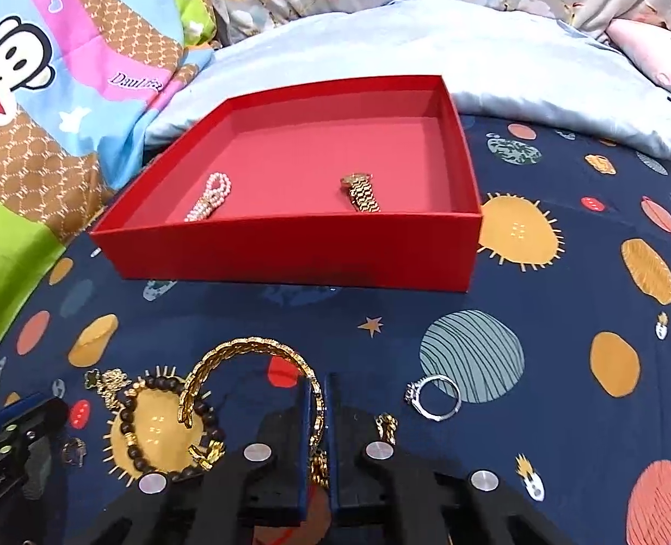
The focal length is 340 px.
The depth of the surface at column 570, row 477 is 95 millimeters.
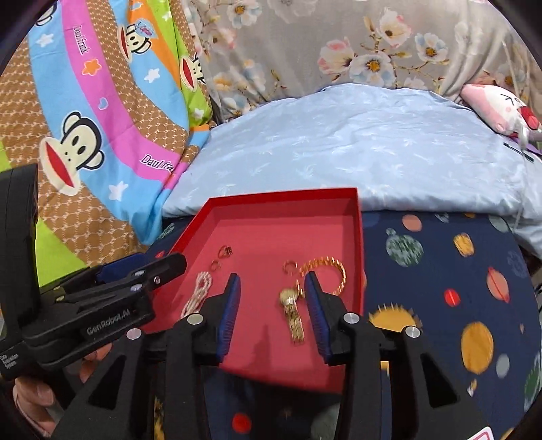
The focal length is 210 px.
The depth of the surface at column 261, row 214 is 338 millimeters.
